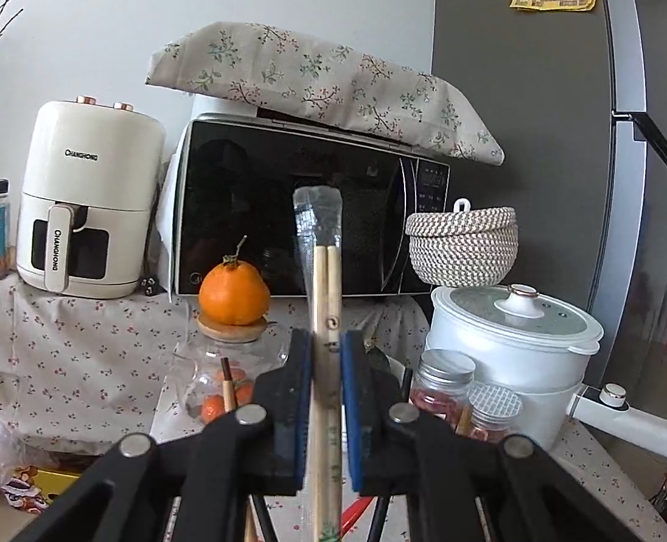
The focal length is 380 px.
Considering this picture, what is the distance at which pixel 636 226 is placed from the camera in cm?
46.5

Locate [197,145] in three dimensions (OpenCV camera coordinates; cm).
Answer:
(-17.7, -16.2, 44.5)

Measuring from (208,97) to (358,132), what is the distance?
9.13 inches

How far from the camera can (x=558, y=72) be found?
57.1 cm

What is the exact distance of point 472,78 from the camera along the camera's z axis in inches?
30.84

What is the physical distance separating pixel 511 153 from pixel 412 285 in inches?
14.36

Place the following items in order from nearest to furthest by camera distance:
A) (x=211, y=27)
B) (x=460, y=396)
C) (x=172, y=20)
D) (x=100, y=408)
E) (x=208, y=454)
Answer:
1. (x=208, y=454)
2. (x=460, y=396)
3. (x=211, y=27)
4. (x=100, y=408)
5. (x=172, y=20)

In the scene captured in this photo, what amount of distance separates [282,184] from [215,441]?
18.75 inches

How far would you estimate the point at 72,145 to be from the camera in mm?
414

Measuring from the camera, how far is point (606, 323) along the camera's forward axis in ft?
1.701

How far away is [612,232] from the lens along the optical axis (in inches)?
20.07

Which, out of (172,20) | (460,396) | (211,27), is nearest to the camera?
(460,396)

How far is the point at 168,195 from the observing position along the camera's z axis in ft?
1.646

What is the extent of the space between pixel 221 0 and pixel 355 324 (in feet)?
2.530

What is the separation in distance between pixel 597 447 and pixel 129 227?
76.9 cm

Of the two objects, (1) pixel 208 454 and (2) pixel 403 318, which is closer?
(1) pixel 208 454

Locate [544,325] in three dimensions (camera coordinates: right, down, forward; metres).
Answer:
(0.246, 0.067, 0.384)

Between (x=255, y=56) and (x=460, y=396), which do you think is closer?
(x=460, y=396)

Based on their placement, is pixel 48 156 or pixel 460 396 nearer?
pixel 460 396

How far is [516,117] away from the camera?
682mm

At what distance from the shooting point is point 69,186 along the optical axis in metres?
0.424

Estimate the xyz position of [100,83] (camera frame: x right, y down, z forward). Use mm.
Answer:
(-493, -388, 606)

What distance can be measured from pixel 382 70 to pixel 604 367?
2.047 ft
